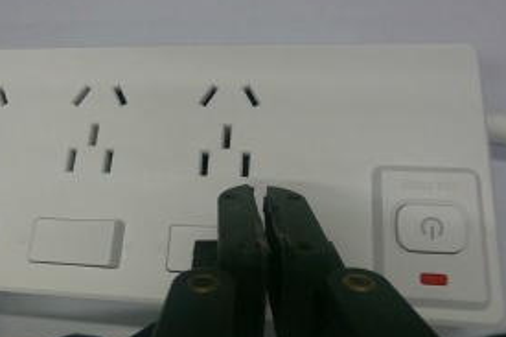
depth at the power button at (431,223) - 10.9 centimeters
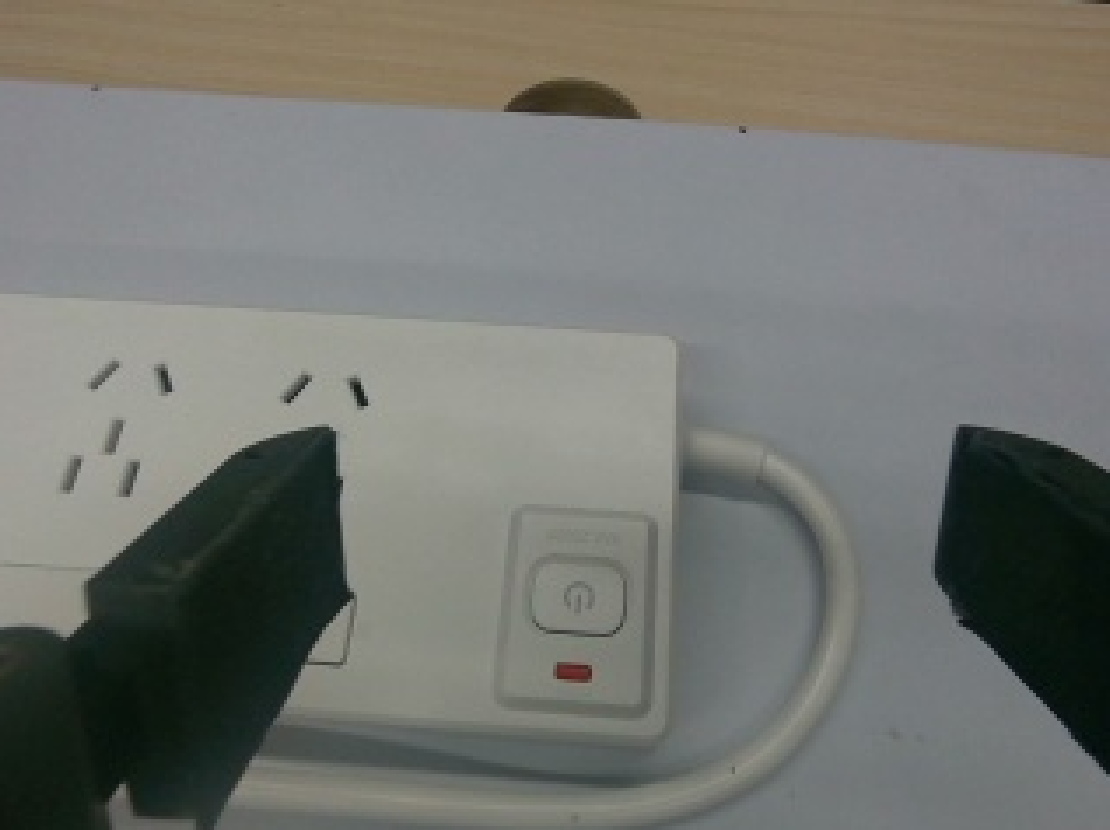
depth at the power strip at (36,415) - 16.5 centimeters
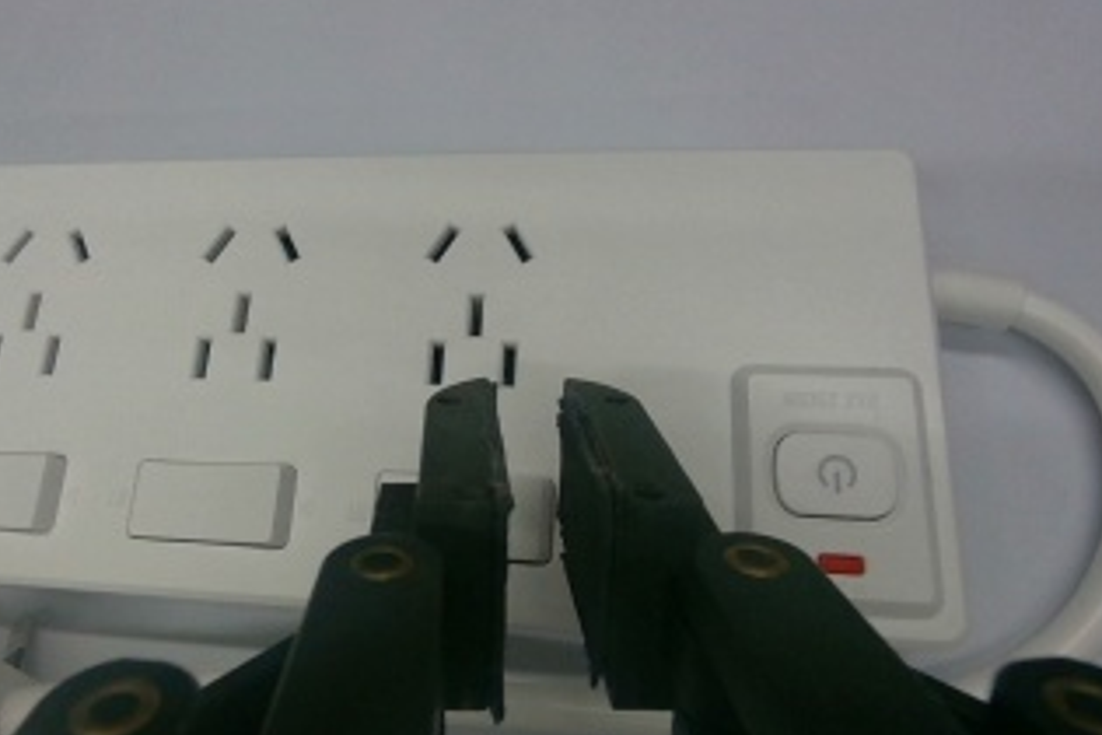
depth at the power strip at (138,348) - 14.3 centimeters
